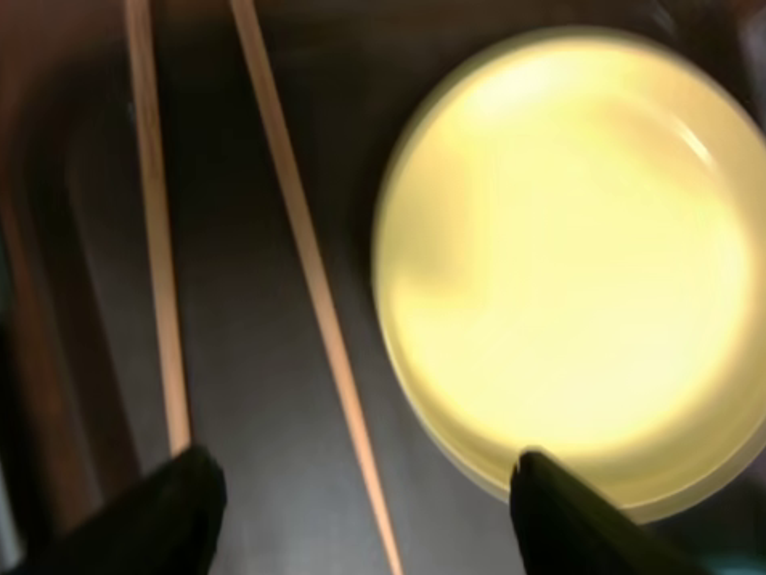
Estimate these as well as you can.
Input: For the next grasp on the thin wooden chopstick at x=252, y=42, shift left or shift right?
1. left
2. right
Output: 1. left
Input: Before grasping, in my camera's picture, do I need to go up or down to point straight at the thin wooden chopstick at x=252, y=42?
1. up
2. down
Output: 1. up
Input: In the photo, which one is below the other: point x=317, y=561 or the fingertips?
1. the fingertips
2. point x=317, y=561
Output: 2. point x=317, y=561
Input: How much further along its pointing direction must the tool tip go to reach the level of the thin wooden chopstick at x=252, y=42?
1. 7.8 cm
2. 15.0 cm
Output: 2. 15.0 cm
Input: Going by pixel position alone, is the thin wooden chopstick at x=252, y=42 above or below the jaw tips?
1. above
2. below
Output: 1. above
